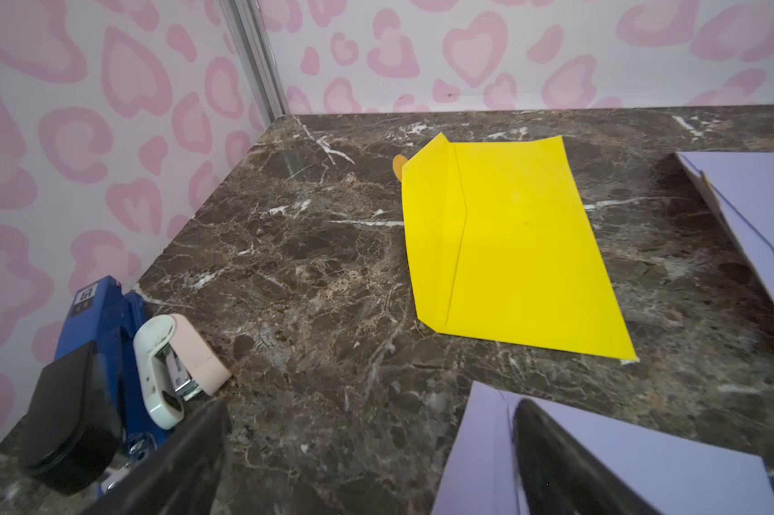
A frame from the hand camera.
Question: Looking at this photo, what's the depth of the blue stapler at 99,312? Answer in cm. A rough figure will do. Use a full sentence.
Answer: Looking through the camera, the blue stapler at 99,312 is about 20 centimeters away.

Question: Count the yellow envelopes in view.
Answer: There is one yellow envelope.

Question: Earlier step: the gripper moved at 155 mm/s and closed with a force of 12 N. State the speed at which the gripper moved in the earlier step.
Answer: 155 mm/s

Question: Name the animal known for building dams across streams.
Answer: The beaver

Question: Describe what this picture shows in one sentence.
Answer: Yellow and pale purple envelopes lie on a dark marble-patterned surface, with a blue and black tool and a smaller white one at the left and heart-patterned walls behind.

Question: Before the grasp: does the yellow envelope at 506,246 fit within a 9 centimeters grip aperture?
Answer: No

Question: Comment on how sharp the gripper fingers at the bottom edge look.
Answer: Dark and blurry

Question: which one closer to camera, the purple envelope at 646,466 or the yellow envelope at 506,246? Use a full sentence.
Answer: The nearer to the camera, of the purple envelope at 646,466 and the yellow envelope at 506,246, is the purple envelope.

